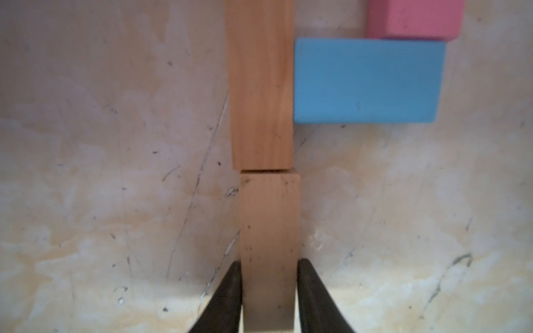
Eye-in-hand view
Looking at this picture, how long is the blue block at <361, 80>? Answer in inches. 2.2 inches
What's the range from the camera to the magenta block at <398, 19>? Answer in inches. 2.6 inches
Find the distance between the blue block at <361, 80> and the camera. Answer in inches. 2.8 inches
